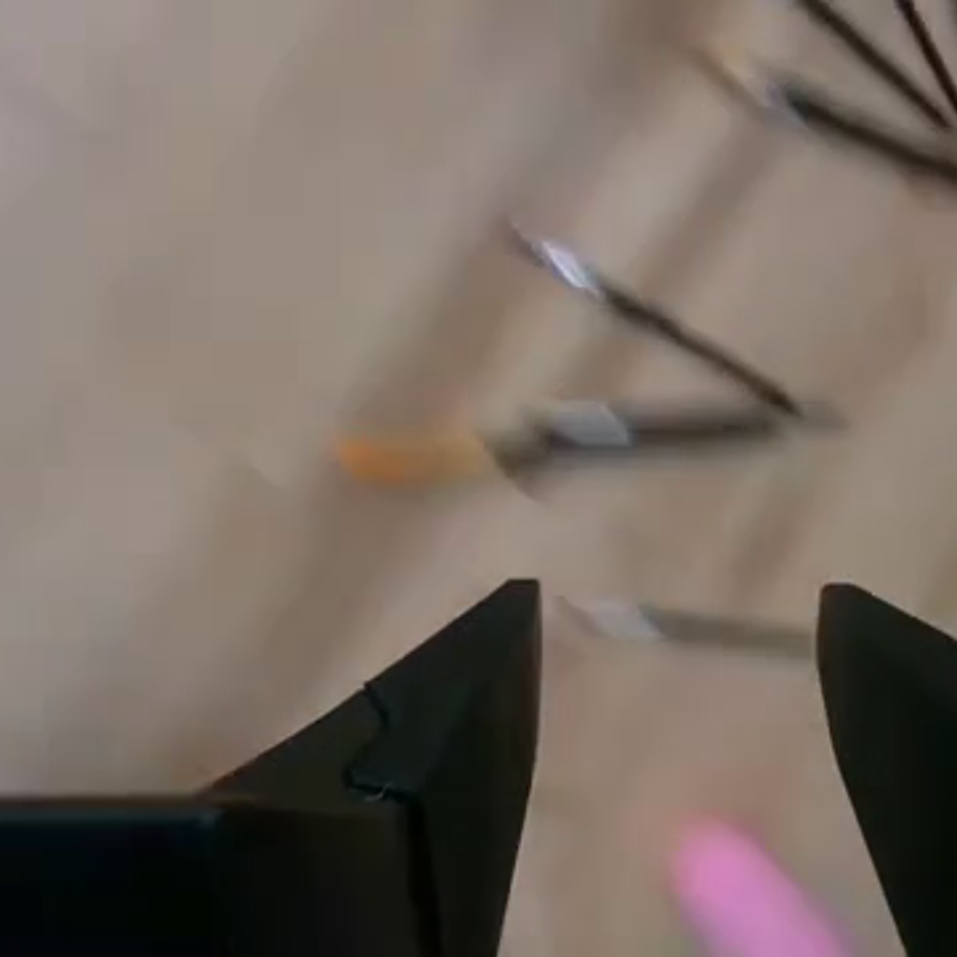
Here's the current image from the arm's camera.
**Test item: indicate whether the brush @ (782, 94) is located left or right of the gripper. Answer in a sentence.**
Relative to the end effector, the brush @ (782, 94) falls on the right.

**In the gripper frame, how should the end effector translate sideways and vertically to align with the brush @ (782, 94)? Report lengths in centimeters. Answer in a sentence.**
The in-plane displacement from the gripper axis to the brush @ (782, 94) amounts to 7 cm to the right and 9 cm up.

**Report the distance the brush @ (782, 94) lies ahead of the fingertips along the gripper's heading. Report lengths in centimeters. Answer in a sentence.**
The fingertips would draw even with the brush @ (782, 94) after a forward move of 31 cm.

